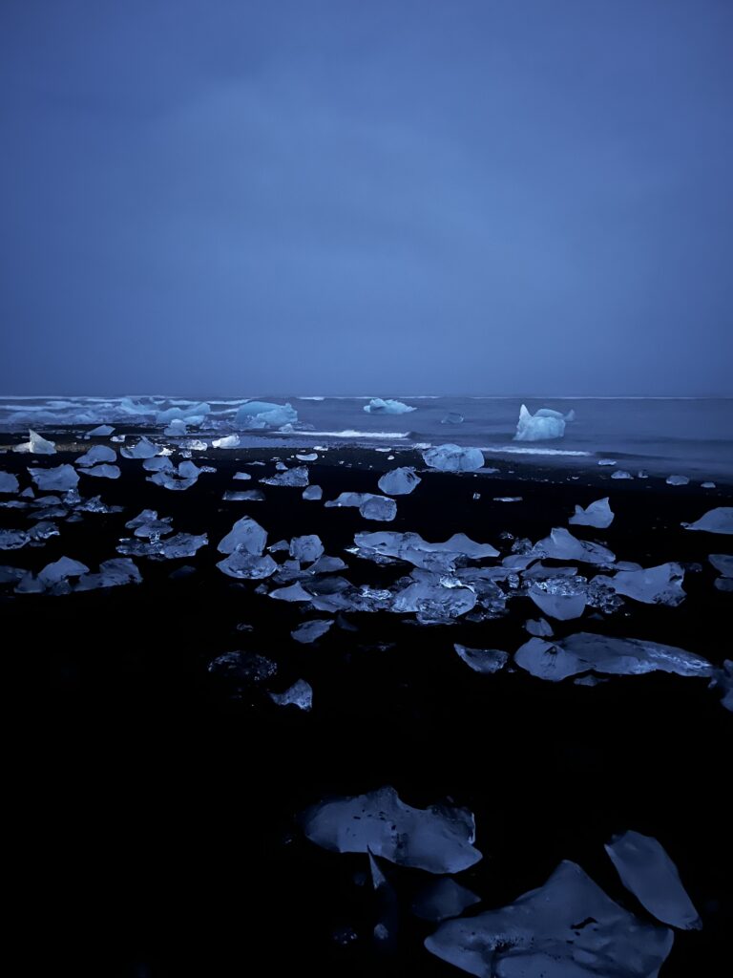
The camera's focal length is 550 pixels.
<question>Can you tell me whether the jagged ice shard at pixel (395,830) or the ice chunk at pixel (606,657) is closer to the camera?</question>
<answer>Going with the jagged ice shard.</answer>
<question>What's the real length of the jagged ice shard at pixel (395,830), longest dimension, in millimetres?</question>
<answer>I'd say 572 mm.</answer>
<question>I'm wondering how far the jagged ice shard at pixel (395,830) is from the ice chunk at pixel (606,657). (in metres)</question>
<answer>Straight line: 1.381 m.</answer>
